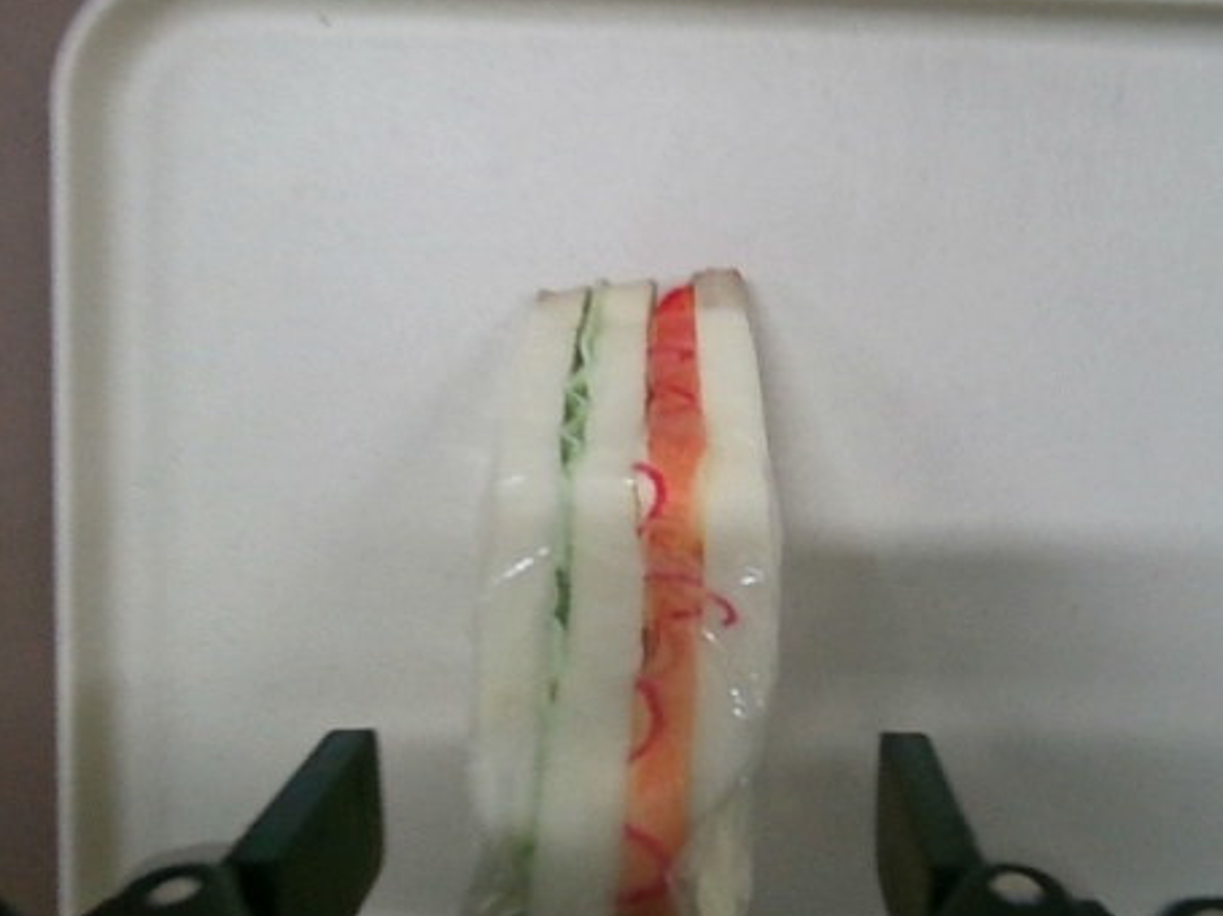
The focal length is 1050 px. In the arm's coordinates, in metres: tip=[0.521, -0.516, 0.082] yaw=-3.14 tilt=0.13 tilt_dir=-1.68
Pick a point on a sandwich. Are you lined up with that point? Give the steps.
Sandwich: at (629, 661)
Spot straight below the gripper: (635, 763)
Offset right in the picture ≈ 0.000 m
Offset up in the picture ≈ 0.017 m
Picture right, in the arm's axes = (cos(yaw), sin(yaw)) = (cos(-3.14), sin(-3.14)) = (-1.000, -0.002)
Picture up, in the arm's axes = (-sin(yaw), cos(yaw)) = (0.002, -1.000)
Move = offset right · picture right + offset up · picture up = 0.000 · (-1.000, -0.002) + 0.017 · (0.002, -1.000) = (0.000, -0.017) m
New position = tip + move = (0.521, -0.516) + (0.000, -0.017) = (0.521, -0.533) m
Distance to move = √(0.000² + (-0.017)²) = 0.017 m
Lined up (within 0.02 m)? 0.017 < 0.02, so yes
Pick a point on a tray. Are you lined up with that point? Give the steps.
Tray: at (1138, 254)
Spot straight below the gripper: (635, 763)
Offset right in the picture ≈ 0.112 m
Offset up in the picture ≈ 0.089 m
Picture right, in the arm's axes = (cos(yaw), sin(yaw)) = (cos(-3.14), sin(-3.14)) = (-1.000, -0.002)
Picture up, in the arm's axes = (-sin(yaw), cos(yaw)) = (0.002, -1.000)
Move = offset right · picture right + offset up · picture up = 0.112 · (-1.000, -0.002) + 0.089 · (0.002, -1.000) = (-0.112, -0.089) m
New position = tip + move = (0.521, -0.516) + (-0.112, -0.089) = (0.409, -0.605) m
Distance to move = √((-0.112)² + (-0.089)²) = 0.143 m
Lined up (within 0.02 m)? 0.143 ≥ 0.02, so no
